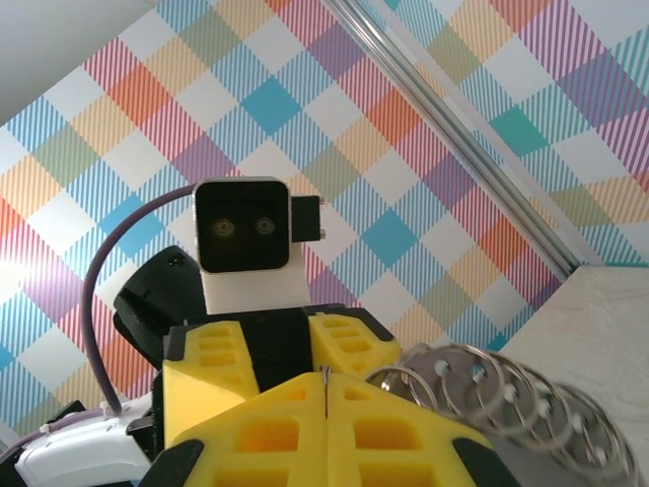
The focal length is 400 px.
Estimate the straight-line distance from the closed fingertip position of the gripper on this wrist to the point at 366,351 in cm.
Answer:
4.6

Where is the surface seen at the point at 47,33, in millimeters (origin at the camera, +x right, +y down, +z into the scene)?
(-581, -449, 841)

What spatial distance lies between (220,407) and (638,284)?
2.471 ft

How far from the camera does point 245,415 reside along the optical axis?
0.233 feet

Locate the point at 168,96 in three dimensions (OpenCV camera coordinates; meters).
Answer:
(-0.287, -0.281, 0.753)

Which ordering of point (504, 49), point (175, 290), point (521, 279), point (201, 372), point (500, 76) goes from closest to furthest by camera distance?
1. point (201, 372)
2. point (175, 290)
3. point (504, 49)
4. point (500, 76)
5. point (521, 279)

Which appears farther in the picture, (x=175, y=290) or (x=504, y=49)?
(x=504, y=49)

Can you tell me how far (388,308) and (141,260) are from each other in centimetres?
48.3

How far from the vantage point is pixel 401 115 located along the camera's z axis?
81.2cm

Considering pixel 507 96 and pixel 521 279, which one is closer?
pixel 507 96

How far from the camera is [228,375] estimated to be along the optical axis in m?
0.115

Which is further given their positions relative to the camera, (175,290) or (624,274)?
(624,274)

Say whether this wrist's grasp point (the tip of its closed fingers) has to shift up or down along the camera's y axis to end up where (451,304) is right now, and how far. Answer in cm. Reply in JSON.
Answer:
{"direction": "down", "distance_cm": 8.8}

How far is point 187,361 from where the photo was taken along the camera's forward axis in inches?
4.86

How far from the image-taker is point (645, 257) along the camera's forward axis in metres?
0.665

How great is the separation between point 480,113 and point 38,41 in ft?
3.023

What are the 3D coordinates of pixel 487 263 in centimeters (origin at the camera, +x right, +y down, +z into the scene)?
(34.9, 3.8, 82.8)

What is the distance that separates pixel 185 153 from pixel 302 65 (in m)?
0.290

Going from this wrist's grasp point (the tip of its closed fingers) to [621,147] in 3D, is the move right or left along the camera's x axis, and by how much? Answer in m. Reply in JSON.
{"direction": "right", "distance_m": 0.424}

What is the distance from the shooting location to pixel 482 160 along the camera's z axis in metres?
0.809

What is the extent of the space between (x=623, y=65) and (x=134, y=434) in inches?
25.28

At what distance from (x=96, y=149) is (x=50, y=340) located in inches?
14.05

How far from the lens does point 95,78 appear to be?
2.411 feet

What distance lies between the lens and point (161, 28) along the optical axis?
0.752 metres

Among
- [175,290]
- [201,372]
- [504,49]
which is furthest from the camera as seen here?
[504,49]

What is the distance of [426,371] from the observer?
126mm

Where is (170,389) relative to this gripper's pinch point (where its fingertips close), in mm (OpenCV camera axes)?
(-45, 7, 23)
